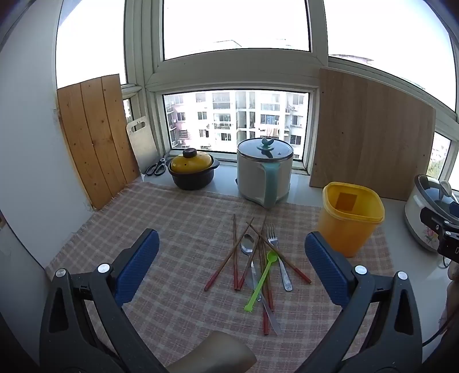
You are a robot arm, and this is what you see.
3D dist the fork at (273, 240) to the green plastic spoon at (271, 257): 5.3 cm
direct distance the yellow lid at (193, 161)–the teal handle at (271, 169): 26.9 cm
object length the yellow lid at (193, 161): 14.2 cm
